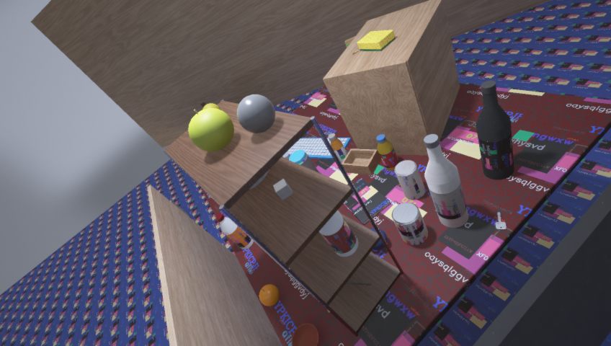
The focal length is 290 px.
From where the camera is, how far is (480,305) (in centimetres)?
139.2

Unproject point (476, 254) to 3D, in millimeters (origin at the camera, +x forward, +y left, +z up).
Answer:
(726, -429, -205)

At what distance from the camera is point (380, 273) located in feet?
2.626

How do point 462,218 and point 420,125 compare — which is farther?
point 420,125

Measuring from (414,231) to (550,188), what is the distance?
365 millimetres

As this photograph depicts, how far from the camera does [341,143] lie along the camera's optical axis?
1.154 meters

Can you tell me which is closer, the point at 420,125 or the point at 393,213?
the point at 393,213

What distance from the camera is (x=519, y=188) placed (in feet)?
2.587

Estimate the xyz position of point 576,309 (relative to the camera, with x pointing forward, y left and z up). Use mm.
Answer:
(570, -533, -269)

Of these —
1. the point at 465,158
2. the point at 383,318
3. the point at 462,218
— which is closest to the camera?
the point at 383,318

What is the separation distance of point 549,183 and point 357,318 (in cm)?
61.4

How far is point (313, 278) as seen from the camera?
68.2 cm

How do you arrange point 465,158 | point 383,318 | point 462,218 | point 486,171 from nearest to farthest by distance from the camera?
point 383,318
point 462,218
point 486,171
point 465,158

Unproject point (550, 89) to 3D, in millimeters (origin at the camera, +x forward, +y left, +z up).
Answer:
(2078, -1763, 603)

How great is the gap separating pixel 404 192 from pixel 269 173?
0.450m

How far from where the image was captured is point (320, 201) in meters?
0.589

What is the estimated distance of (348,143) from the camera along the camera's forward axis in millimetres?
1295

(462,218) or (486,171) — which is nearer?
(462,218)

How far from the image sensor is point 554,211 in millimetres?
1517

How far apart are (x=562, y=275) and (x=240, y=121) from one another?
21.25 inches

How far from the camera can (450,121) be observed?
1.091 m

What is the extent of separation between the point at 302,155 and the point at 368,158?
268mm

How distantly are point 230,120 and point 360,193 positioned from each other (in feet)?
2.062
